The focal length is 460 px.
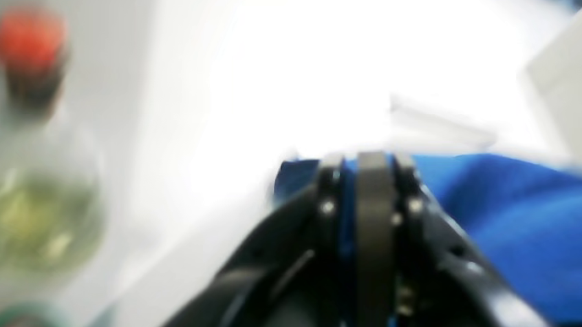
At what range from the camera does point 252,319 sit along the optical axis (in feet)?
0.241

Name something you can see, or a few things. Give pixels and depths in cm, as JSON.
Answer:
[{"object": "red-capped bottle", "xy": [28, 51], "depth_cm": 31.5}]

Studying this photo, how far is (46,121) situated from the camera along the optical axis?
0.361 m

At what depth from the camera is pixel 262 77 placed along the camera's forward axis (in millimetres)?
664

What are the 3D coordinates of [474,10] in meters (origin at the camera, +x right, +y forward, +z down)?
(0.425, 1.044, -0.354)

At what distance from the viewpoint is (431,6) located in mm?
977

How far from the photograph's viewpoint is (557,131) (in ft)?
2.798

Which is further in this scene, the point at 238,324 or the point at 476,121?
the point at 476,121

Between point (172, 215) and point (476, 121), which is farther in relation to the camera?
point (476, 121)

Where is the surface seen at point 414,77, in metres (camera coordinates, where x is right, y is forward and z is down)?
(0.217, 0.793, -0.149)

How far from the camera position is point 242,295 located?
74 mm

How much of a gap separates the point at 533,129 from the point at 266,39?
51.5 centimetres

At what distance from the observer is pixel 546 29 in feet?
3.724

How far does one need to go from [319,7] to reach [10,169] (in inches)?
23.21

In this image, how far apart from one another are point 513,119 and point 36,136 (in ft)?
2.470

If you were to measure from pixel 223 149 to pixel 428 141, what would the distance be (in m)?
0.319

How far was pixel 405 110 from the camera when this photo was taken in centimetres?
72.6

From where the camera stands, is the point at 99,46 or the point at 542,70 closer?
the point at 99,46
